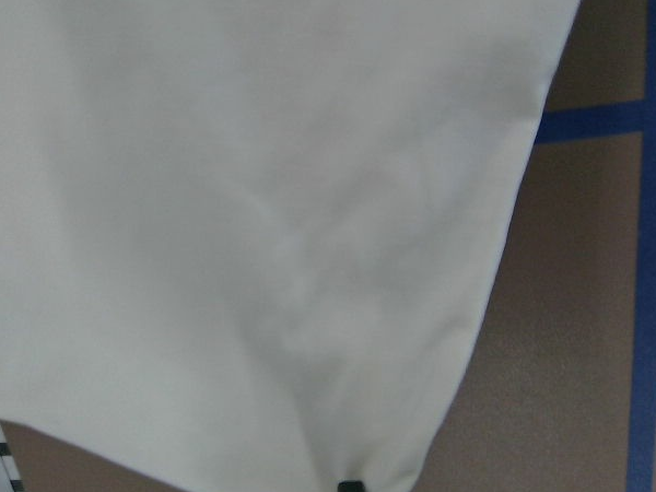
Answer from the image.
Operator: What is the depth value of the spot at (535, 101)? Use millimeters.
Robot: Roughly 159 mm
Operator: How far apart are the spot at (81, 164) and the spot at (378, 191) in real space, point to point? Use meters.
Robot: Roughly 0.107 m
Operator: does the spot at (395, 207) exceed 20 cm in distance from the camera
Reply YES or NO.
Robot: NO
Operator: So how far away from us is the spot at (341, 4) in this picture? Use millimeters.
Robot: Roughly 159 mm
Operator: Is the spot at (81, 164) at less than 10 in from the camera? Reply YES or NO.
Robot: YES
